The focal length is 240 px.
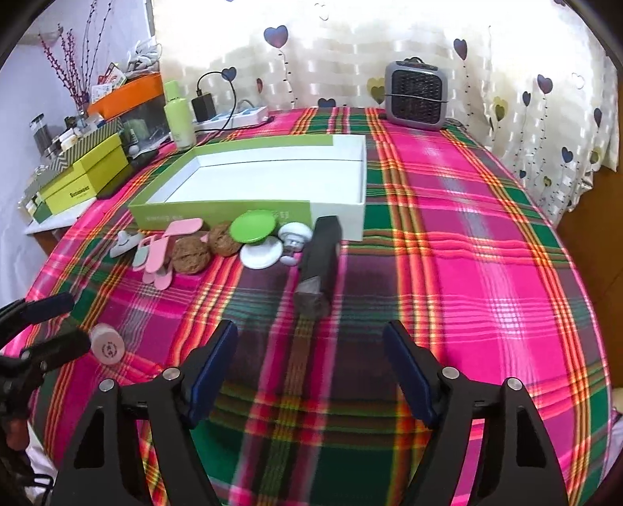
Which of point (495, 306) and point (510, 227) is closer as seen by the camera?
point (495, 306)

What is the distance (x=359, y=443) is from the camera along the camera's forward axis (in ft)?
0.29

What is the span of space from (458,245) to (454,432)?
161 mm

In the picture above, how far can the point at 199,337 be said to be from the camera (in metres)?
0.14

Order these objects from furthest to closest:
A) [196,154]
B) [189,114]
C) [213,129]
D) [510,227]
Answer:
[213,129], [189,114], [196,154], [510,227]

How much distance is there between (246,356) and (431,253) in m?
0.15

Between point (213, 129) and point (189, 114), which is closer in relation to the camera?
point (189, 114)

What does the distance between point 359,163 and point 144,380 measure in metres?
0.30

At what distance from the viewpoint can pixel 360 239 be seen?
0.18 m

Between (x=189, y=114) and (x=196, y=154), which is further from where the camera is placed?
(x=189, y=114)

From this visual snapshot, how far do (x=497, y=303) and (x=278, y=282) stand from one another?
0.518 feet

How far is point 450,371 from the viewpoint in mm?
67

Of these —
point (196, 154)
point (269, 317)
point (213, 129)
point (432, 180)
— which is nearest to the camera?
point (269, 317)

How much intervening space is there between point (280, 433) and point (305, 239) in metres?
0.12

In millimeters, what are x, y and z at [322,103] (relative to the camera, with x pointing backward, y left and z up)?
(-521, -29, 369)

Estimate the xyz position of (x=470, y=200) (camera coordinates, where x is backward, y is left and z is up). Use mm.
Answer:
(-214, -168, 57)

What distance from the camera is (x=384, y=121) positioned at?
0.41 metres

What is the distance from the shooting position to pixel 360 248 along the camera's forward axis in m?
0.18

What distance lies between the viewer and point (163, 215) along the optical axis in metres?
0.20

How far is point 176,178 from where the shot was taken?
0.28 metres

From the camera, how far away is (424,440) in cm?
8.4

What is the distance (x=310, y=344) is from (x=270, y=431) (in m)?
0.06

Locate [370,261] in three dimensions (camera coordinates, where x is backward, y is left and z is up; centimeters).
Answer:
(-17.1, -4.3, -0.6)
